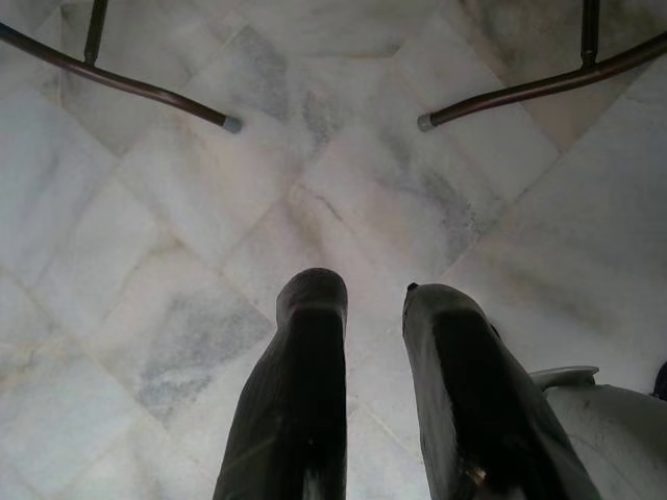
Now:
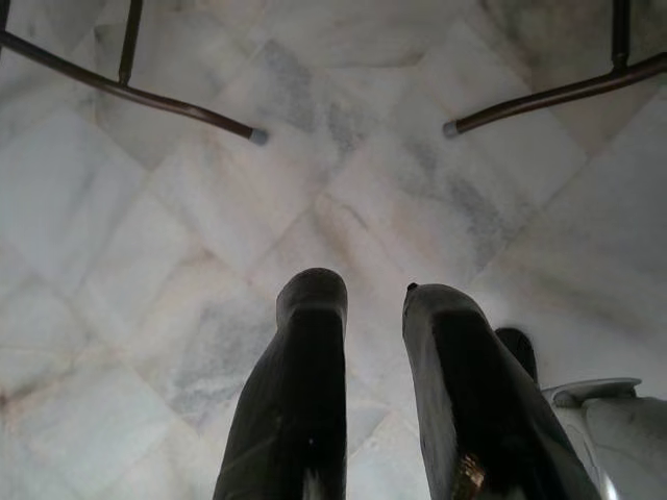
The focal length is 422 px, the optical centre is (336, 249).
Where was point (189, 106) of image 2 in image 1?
[159, 90]
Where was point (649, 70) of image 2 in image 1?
[617, 67]
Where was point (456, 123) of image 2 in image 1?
[431, 116]
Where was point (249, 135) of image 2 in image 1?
[222, 123]
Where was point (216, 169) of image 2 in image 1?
[187, 156]
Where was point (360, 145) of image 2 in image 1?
[334, 135]
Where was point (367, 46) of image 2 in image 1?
[344, 36]
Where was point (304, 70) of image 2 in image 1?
[280, 58]
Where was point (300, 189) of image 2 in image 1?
[273, 178]
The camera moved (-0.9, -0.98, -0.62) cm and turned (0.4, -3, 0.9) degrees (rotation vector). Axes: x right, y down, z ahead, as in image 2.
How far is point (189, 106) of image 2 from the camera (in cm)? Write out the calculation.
In image 1: (159, 90)
Lens distortion: small
Without the rotation = (159, 90) rotated by (-0.4, 3, -0.9) degrees = (182, 99)
Disparity in x = 182 - 189 = -7 px, too small to triangulate
Depth by eye ~ 67.0 cm
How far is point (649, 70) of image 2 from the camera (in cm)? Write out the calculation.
In image 1: (617, 67)
Lens distortion: small
Without the rotation = (617, 67) rotated by (-0.4, 3, -0.9) degrees = (646, 59)
Disparity in y = 59 - 70 = -11 px
Pixels from centre = 59 - 249 = -190 px
Depth = (focal length * move down - pixels from centre * move ahead) / disparity = (422 * (-0.98) - (-190) * (-0.62)) / (-11) = (-413.56 - 117.8) / (-11) = -531.36 / (-11) = 48.3 cm
